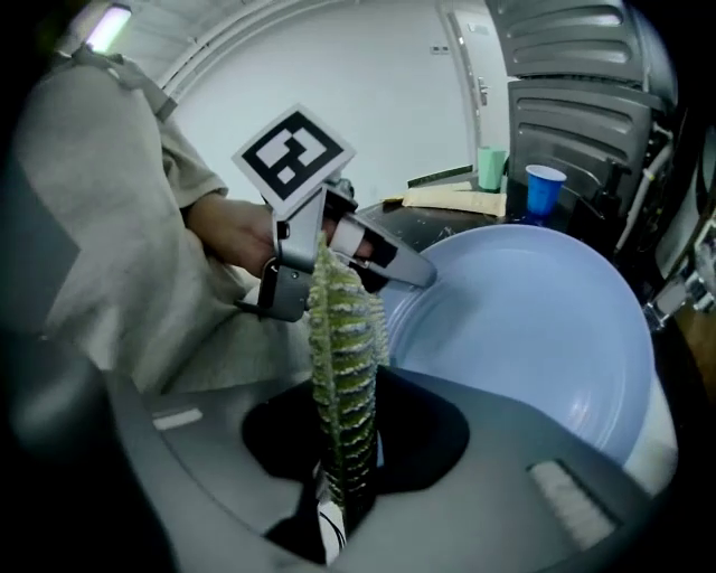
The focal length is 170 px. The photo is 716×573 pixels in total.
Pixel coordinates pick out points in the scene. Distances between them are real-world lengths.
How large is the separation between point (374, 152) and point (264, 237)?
6.750ft

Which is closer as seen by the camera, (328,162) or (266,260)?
(328,162)

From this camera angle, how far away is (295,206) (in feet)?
0.299

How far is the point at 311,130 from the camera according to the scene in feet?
0.276

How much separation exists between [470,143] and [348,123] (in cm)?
145.5

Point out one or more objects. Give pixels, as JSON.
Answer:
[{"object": "plate", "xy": [536, 326]}]

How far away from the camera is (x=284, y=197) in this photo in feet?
0.289

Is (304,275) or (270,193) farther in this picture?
(304,275)

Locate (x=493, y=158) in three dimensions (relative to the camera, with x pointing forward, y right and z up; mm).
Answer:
(254, 279, 260)

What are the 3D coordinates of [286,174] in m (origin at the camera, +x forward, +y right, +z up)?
(0.086, -0.045, 0.064)

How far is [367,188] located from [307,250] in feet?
6.915

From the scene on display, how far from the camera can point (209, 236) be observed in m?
0.121

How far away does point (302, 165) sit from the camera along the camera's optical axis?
0.086 meters

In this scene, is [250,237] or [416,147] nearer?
[250,237]

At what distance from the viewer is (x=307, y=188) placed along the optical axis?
8.7 cm

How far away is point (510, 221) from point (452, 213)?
111 millimetres

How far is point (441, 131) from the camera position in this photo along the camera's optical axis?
1.430 metres

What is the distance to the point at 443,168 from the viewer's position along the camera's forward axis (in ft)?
5.701
